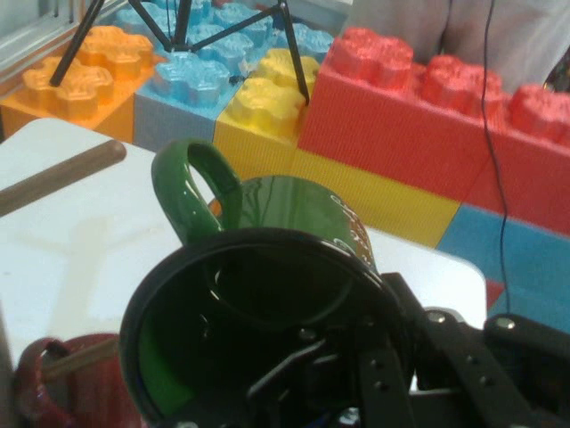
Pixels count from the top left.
Q1. Estimate the distance from the camera to the wooden peg @ (62, 177).
A1. 20.5 centimetres.

Q2. depth check: the spot at pixel (335, 119) vs the red mug @ (66, 388), which is farther
A2. The spot at pixel (335, 119).

Q3. Going by depth from the camera, is the spot at pixel (169, 52) the nearer one relative to the spot at pixel (86, 154)? Yes or no?
A3. No.

